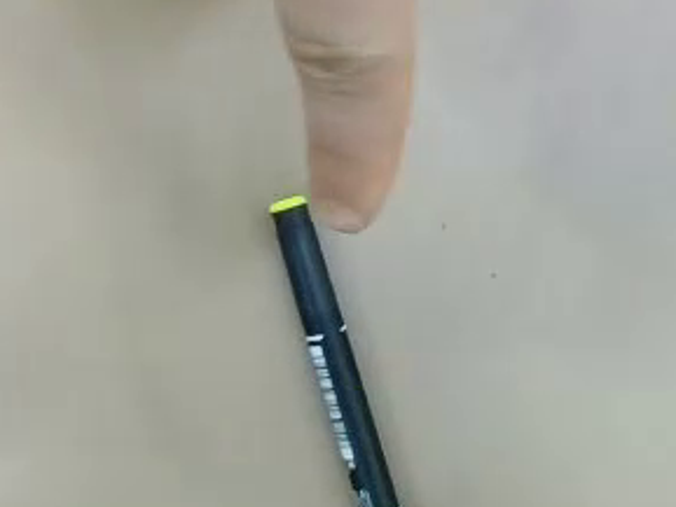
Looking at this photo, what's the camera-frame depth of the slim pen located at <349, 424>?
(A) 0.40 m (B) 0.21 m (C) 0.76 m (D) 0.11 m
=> B
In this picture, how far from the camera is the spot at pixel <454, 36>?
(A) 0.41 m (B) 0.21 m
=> B
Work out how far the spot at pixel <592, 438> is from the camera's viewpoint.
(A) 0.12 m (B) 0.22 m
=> B
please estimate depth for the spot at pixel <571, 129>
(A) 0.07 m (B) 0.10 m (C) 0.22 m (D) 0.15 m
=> C
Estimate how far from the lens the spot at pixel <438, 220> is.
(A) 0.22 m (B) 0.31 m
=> A
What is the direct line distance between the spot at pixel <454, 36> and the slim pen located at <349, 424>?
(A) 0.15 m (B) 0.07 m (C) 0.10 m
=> C
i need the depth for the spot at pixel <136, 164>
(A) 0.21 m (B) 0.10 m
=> A
